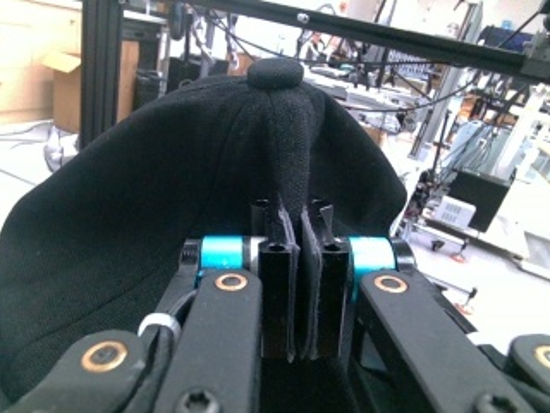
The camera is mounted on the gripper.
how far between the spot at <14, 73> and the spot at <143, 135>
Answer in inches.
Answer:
116.7 in
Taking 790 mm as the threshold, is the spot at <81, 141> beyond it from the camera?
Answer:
Yes
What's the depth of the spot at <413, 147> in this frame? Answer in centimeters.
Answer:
203.9 cm
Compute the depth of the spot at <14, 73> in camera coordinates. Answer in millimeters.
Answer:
2385 mm
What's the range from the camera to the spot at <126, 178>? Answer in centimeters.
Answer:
12.9 cm
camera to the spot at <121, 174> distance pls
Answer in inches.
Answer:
5.0 in
